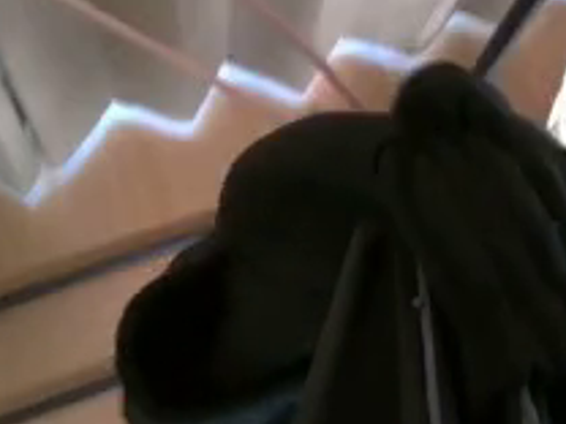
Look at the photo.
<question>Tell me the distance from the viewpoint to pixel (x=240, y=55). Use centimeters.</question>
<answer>about 141.4 centimeters</answer>
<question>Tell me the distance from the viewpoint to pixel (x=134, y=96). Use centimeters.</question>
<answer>about 138.7 centimeters</answer>
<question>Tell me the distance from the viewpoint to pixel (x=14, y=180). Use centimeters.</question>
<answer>about 134.4 centimeters</answer>
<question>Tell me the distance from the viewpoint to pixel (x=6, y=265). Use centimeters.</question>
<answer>about 137.9 centimeters</answer>
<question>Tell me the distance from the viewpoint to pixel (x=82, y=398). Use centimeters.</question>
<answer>about 131.4 centimeters</answer>
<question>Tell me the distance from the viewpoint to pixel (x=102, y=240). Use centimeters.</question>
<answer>about 140.4 centimeters</answer>
